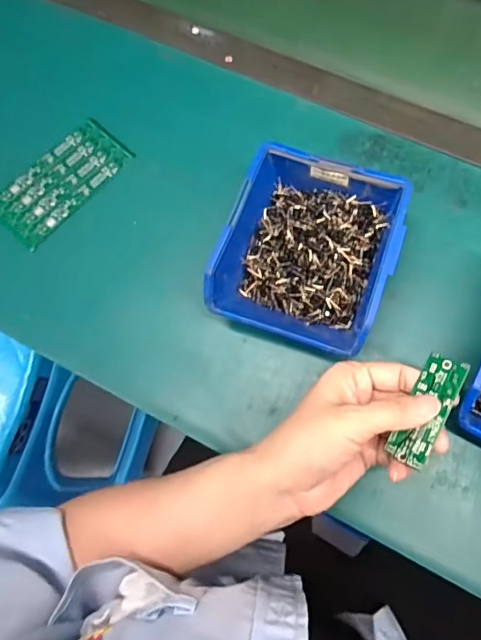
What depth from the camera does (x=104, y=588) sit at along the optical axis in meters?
0.317

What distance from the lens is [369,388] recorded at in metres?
0.304

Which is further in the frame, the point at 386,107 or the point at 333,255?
the point at 386,107

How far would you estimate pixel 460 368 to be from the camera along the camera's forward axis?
28.1 cm

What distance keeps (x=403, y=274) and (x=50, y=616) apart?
30.1cm

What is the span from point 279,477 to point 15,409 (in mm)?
520

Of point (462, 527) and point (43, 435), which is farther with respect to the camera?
point (43, 435)

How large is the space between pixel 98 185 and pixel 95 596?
0.305 meters

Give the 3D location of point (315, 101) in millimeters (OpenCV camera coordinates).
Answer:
(73, -211, 426)

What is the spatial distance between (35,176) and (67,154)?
0.034 metres

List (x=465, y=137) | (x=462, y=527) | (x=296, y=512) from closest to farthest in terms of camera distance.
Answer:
(x=296, y=512), (x=462, y=527), (x=465, y=137)

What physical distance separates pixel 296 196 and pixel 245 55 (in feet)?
0.593

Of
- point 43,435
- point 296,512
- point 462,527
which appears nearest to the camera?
point 296,512

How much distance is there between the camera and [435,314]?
1.198ft

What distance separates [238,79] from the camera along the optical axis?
446 mm

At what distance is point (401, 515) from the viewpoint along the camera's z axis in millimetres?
342

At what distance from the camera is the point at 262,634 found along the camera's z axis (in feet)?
0.853

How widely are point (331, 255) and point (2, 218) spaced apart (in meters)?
0.292

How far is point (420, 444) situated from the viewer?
27.8 cm

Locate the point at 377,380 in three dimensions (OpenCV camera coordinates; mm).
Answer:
(90, 35, 305)

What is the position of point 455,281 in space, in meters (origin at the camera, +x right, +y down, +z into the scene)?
(0.174, -0.033, 0.363)

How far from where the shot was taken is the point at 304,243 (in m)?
0.357

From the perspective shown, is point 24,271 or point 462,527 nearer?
point 462,527
